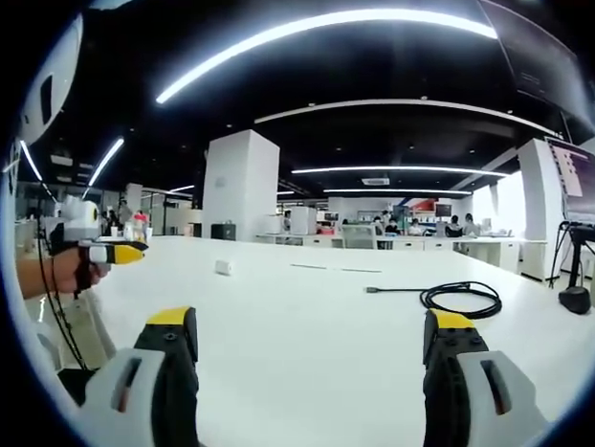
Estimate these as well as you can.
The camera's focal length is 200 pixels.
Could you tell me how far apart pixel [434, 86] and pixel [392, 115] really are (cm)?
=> 97.4 cm
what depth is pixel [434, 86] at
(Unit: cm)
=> 176.4 cm
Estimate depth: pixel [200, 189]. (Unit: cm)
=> 376.8 cm
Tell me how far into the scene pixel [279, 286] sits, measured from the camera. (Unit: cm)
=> 42.1 cm
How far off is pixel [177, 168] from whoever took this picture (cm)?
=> 486.5 cm
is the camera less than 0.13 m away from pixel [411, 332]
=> no
